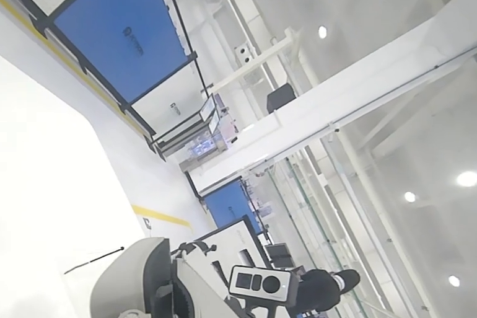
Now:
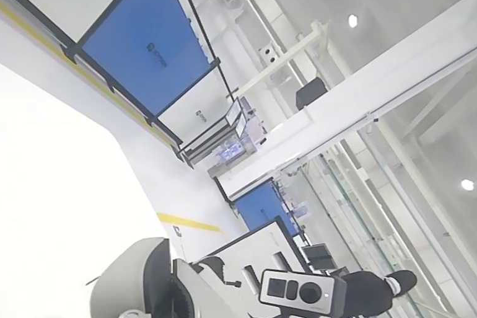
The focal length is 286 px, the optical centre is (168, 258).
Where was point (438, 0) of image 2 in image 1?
[401, 22]
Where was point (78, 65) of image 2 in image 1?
[49, 40]
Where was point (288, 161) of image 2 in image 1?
[257, 162]
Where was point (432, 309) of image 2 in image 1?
[373, 307]
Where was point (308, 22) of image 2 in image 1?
[282, 27]
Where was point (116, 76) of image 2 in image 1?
[89, 57]
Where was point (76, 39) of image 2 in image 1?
[48, 12]
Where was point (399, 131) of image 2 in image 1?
[356, 143]
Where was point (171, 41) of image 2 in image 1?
[149, 29]
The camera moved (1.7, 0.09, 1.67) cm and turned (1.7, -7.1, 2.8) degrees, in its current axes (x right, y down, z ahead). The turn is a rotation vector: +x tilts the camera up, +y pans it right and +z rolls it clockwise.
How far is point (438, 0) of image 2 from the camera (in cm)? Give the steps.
Same point in image 1: (401, 22)
Lens distortion: too large to triangulate
Depth ~ 215.2 cm
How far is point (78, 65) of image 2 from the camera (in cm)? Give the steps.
Same point in image 1: (49, 40)
Lens distortion: small
With the camera's turn undone = (49, 40) rotated by (-1.7, 7.1, -2.8) degrees = (81, 67)
Parallax in x = 81 - 78 = 3 px, too small to triangulate
Depth ~ 222.1 cm
